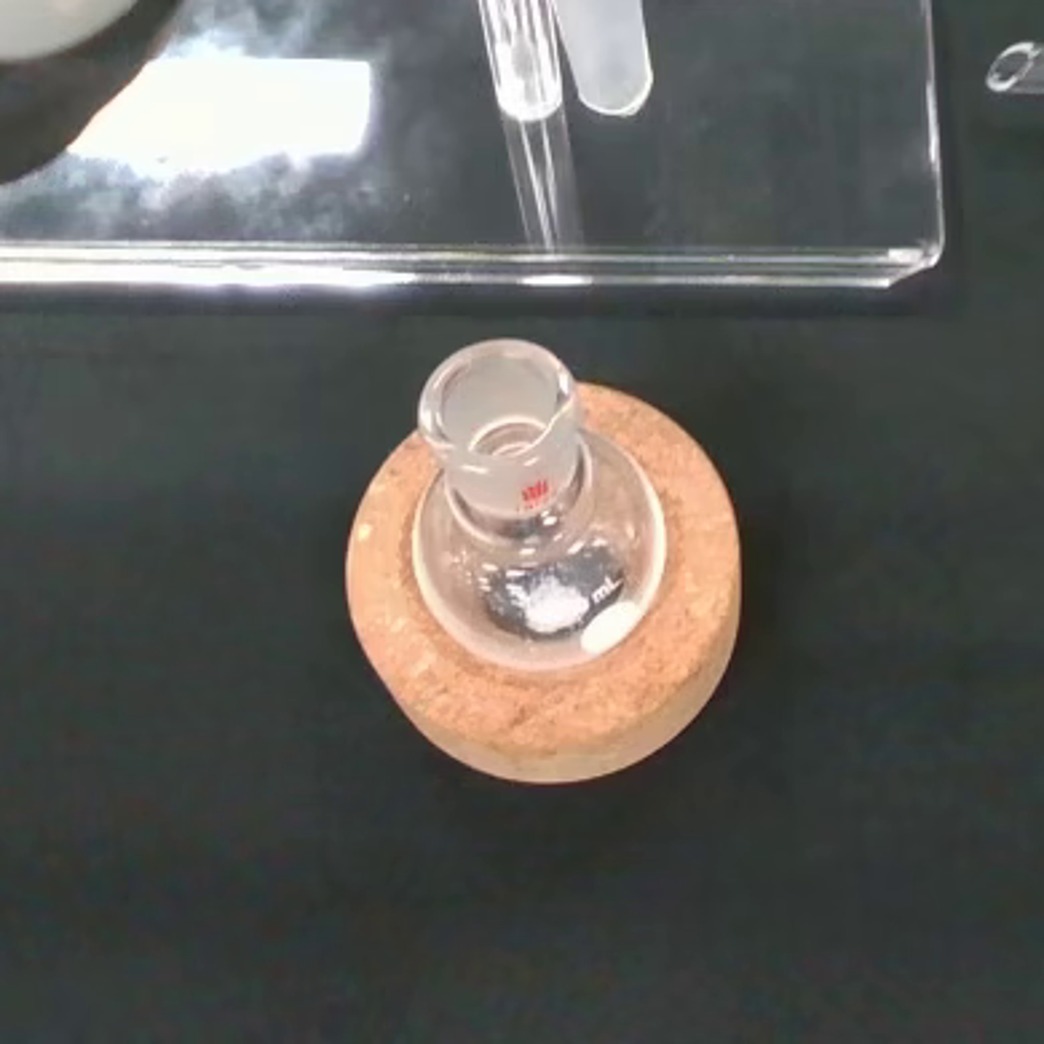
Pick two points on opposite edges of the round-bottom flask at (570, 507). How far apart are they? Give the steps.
True size ≈ 4.7 cm
Edges: (423, 501), (663, 512)
Apparent size = sqrt((663 - 423)^2 + (512 - 501)^2) = 240 px
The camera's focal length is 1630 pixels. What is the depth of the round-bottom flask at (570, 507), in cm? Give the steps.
Distance = focal length * true size / apparent size = 1630 * 4.7 / 240 = 31.9 cm
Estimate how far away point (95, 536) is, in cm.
36.0
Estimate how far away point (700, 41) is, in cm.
41.3
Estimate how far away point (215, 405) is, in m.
0.37
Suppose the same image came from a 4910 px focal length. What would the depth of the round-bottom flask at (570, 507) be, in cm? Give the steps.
Distance = focal length * true size / apparent size = 4910 * 4.7 / 240 = 96.2 cm
